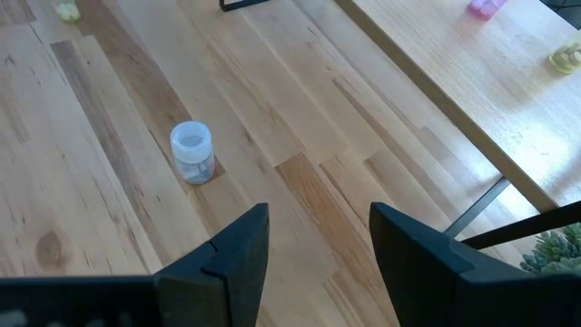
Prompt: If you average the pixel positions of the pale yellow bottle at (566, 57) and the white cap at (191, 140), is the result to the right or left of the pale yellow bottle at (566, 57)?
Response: left

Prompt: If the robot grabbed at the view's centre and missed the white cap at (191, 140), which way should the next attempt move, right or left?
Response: left

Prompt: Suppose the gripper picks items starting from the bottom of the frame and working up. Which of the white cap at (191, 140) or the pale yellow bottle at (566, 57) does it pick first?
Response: the white cap

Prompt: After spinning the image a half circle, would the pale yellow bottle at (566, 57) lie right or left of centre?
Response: left

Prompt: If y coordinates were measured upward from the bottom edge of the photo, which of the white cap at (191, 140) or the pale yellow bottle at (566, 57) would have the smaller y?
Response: the white cap

